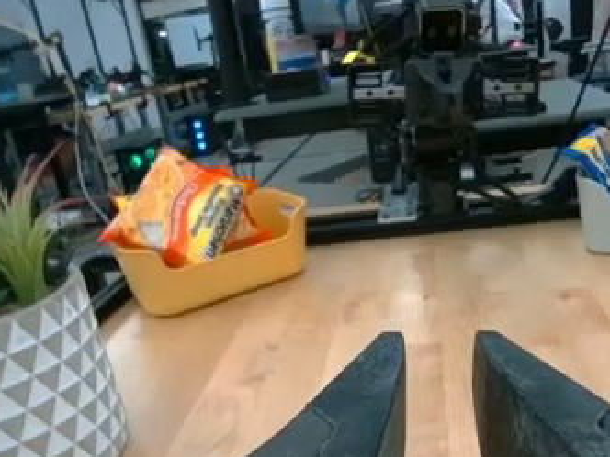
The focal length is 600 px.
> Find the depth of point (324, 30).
Estimated at 1100 mm.
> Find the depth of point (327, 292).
Estimated at 618 mm.
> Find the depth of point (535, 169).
Estimated at 926 mm.
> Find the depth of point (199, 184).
Estimated at 656 mm.
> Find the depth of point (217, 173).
Estimated at 674 mm.
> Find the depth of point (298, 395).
Estimated at 442 mm.
